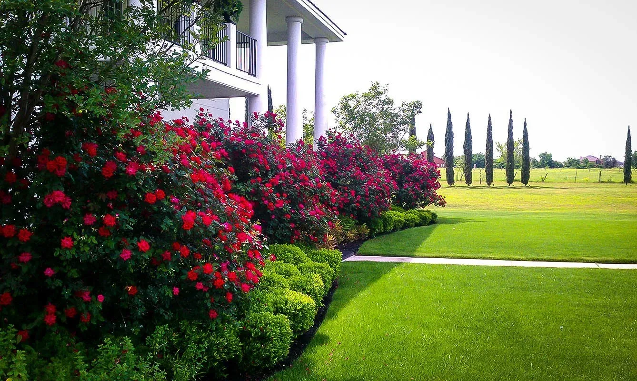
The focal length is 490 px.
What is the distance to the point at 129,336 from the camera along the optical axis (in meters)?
3.28

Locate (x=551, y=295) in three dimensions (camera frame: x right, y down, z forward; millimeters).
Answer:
(3016, 1355, 6418)

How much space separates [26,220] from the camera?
312 cm

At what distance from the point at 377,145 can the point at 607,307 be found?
22292mm

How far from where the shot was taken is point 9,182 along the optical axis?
3.08 m

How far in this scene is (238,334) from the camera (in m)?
3.68

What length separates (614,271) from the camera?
8.05 m

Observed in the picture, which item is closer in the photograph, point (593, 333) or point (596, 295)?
point (593, 333)

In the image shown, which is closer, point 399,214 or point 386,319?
point 386,319

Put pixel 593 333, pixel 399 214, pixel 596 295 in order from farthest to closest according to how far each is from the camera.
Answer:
1. pixel 399 214
2. pixel 596 295
3. pixel 593 333

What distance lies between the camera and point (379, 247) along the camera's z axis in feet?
32.5

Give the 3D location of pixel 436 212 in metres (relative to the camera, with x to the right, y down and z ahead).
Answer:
(5.30, 0.97, 22.17)

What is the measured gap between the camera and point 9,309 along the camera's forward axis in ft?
9.92

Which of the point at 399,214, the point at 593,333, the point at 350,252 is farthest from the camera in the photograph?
the point at 399,214

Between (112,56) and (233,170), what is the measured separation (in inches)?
67.2

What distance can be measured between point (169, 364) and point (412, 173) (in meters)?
13.8

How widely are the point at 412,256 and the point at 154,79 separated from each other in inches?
263

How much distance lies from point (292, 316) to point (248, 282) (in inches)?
25.2

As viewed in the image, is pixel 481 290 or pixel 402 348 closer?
pixel 402 348

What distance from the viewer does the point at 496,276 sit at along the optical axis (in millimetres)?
7438

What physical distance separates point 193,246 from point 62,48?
1.57m

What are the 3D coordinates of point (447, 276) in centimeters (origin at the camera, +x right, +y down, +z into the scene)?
(192, 128, 734)

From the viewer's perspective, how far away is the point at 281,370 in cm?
386
